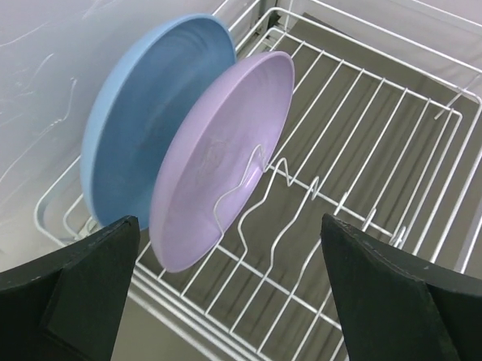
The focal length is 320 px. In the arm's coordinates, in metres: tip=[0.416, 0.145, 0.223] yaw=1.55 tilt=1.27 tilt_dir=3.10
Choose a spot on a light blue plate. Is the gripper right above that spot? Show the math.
Light blue plate: pixel (152, 88)
Spot straight below the gripper: (216, 273)
Gap right in the image ≈ -0.057 m
Gap up in the image ≈ 0.125 m
Image right, in the arm's axes = (cos(yaw), sin(yaw)) = (cos(1.55), sin(1.55)) = (0.021, 1.000)
Image up, in the arm's axes = (-sin(yaw), cos(yaw)) = (-1.000, 0.021)
Move = gap right × image right + gap up × image up = -0.057 × (0.021, 1.000) + 0.125 × (-1.000, 0.021) = (-0.126, -0.054) m
Goal = tip + move = (0.416, 0.145) + (-0.126, -0.054) = (0.290, 0.091) m
Distance to move = √((-0.126)² + (-0.054)²) = 0.137 m
Lined up (within 0.02 m)? 0.137 ≥ 0.02, so no
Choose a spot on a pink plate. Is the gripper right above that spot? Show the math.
Pink plate: pixel (239, 114)
Spot straight below the gripper: (216, 273)
Gap right in the image ≈ 0.014 m
Gap up in the image ≈ 0.115 m
Image right, in the arm's axes = (cos(yaw), sin(yaw)) = (cos(1.55), sin(1.55)) = (0.021, 1.000)
Image up, in the arm's axes = (-sin(yaw), cos(yaw)) = (-1.000, 0.021)
Move = gap right × image right + gap up × image up = 0.014 × (0.021, 1.000) + 0.115 × (-1.000, 0.021) = (-0.115, 0.016) m
Goal = tip + move = (0.416, 0.145) + (-0.115, 0.016) = (0.301, 0.161) m
Distance to move = √((-0.115)² + 0.016²) = 0.116 m
Lined up (within 0.02 m)? 0.116 ≥ 0.02, so no
